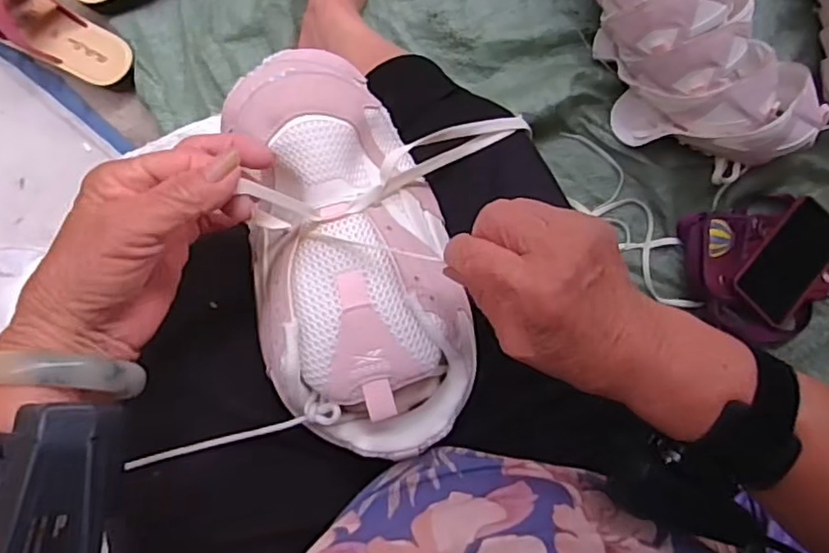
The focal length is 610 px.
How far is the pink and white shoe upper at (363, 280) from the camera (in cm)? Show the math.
Opposite edges: (312, 48), (387, 460)
Physical size ≈ 25.7 cm
Size in the image = √((387 - 312)² + (460 - 48)²) = 419 px
Depth = focal length × physical size / size in the image = 610 × 25.7 / 419 = 37.4 cm
